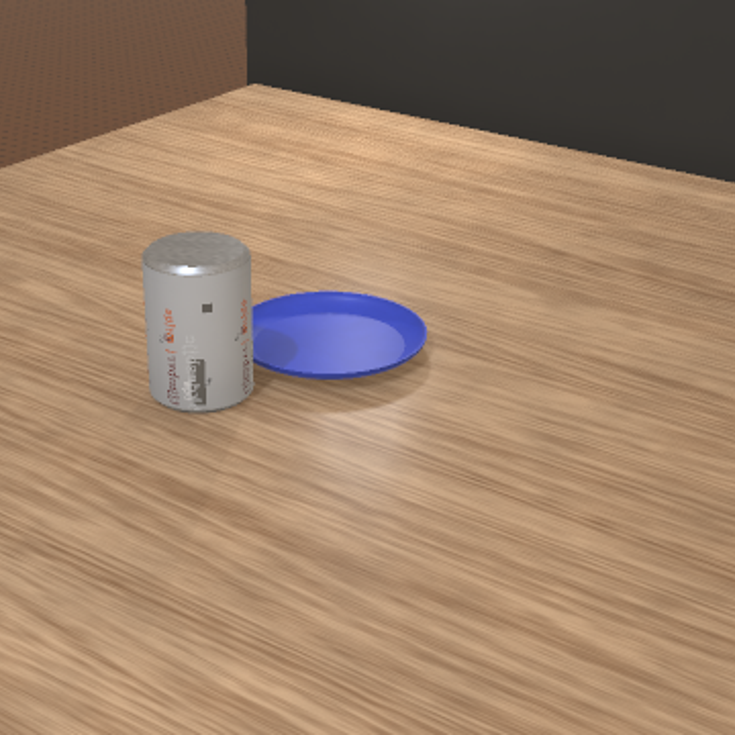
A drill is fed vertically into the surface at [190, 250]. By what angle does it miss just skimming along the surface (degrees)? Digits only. 90
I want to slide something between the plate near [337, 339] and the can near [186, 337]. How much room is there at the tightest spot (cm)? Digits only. 0.5
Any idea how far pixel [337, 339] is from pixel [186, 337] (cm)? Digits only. 16.5
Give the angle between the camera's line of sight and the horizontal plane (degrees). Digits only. 26
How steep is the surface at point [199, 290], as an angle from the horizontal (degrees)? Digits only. 90
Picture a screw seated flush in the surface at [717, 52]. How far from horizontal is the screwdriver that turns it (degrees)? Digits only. 0
